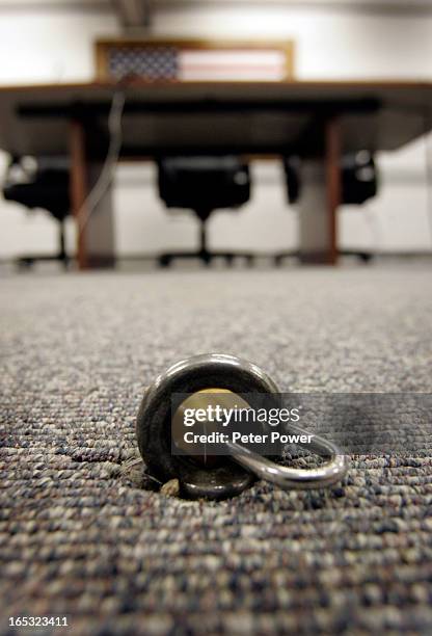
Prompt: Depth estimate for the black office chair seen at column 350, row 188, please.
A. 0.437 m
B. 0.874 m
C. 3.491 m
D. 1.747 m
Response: C.

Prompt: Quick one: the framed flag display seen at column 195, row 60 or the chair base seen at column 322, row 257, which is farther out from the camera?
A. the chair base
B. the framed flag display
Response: B.

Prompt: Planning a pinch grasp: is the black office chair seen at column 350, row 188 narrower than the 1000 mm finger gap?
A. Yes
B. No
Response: A.

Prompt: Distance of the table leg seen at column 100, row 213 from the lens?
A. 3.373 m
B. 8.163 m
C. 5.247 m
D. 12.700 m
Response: A.

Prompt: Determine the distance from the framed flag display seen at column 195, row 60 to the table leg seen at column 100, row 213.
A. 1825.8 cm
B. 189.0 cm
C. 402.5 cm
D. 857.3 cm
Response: B.

